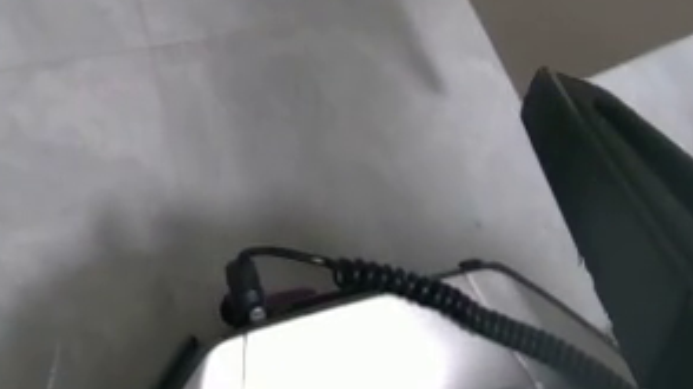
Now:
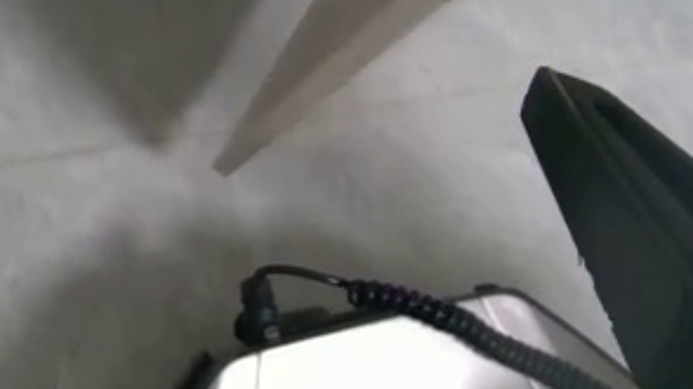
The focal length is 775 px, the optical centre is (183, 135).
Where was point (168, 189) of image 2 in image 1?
[137, 100]
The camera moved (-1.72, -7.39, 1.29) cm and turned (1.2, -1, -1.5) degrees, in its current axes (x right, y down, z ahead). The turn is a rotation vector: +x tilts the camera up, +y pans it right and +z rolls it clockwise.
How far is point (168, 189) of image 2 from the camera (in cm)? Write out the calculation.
Same point in image 1: (137, 100)
Lens distortion: small
With the camera's turn undone = (137, 100) rotated by (-1.2, 1, 1.5) degrees = (151, 115)
Shift in y = 115 - 189 = -74 px
Pixels from centre = 115 - 135 = -20 px
Depth = (focal length * move down - pixels from centre * move ahead) / shift = (775 * (-7.39) - (-20) * 1.29) / (-74) = (-5727.25 - (-25.8)) / (-74) = -5701.45 / (-74) = 77.0 cm
